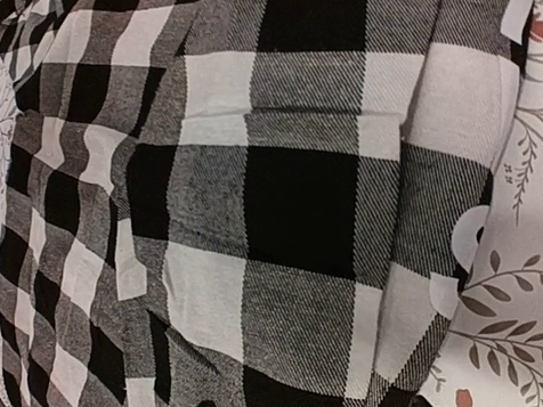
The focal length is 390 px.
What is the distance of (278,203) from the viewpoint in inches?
5.02

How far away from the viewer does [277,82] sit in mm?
127

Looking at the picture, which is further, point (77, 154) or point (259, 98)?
point (77, 154)

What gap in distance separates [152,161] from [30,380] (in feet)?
0.797

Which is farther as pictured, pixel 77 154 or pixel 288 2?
pixel 77 154

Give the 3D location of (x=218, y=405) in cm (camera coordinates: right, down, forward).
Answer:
(-2.3, 8.0, 14.1)

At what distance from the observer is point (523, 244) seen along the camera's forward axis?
0.106 metres

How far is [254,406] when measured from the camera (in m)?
0.131

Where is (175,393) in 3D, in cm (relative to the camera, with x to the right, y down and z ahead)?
(-4.4, 8.3, 15.4)

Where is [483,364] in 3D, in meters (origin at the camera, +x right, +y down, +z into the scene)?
(0.070, 0.054, 0.109)

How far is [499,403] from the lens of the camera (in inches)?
4.11

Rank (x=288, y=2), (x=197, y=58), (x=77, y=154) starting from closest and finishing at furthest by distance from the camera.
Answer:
(x=288, y=2)
(x=197, y=58)
(x=77, y=154)

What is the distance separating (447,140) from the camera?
0.103m

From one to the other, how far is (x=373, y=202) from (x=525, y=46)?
75mm

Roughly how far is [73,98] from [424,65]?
0.229m

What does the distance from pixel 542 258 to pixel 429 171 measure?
0.158ft

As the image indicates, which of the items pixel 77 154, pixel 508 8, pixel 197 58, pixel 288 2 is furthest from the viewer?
pixel 77 154

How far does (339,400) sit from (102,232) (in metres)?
0.166

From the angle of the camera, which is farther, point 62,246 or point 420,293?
point 62,246

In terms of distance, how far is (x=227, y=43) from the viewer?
0.139m

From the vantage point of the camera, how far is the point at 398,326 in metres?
0.110

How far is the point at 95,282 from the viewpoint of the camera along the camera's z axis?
21.7 cm

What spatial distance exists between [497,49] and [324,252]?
8.5cm
